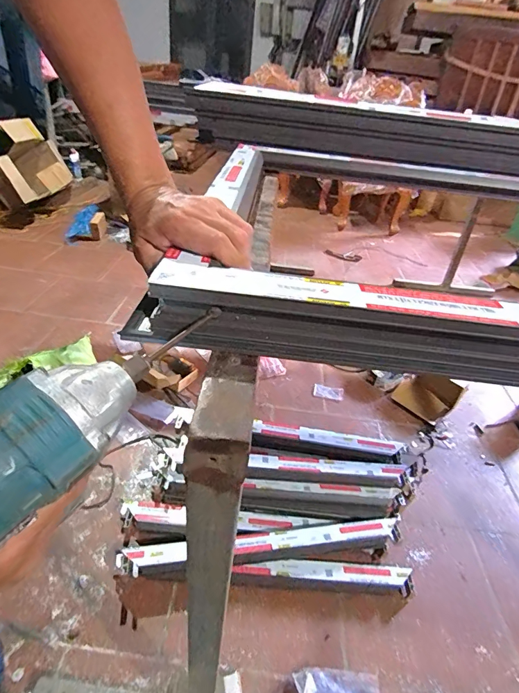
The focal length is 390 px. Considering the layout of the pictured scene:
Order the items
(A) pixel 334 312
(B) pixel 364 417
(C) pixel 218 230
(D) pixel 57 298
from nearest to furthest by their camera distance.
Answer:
1. (A) pixel 334 312
2. (C) pixel 218 230
3. (B) pixel 364 417
4. (D) pixel 57 298

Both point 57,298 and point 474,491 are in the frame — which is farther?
point 57,298

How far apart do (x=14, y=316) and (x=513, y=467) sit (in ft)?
6.97

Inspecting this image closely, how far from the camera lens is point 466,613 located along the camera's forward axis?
0.95m

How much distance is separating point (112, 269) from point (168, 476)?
1.77 meters

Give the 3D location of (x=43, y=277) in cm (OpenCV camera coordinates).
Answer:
(-117.7, -37.6, 212.1)

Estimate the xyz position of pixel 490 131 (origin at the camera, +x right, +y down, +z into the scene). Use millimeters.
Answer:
(598, -555, 1006)

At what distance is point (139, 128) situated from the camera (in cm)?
37.6

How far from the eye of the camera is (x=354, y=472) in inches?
43.75

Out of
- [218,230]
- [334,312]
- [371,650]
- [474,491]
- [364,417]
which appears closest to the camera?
[334,312]

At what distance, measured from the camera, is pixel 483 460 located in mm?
1357

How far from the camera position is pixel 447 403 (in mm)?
1559

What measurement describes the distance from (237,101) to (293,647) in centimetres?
133.0

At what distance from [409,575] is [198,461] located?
968mm

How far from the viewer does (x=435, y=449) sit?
1.38 meters

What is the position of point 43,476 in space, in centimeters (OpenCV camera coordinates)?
(-10.2, 6.2, 18.4)

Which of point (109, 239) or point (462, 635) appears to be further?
point (109, 239)

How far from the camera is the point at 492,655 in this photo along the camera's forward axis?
88.4 centimetres

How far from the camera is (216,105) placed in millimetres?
1008

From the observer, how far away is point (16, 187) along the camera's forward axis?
2.39 m

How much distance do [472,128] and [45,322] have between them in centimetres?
176.1

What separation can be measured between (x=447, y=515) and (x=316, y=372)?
69.9 centimetres
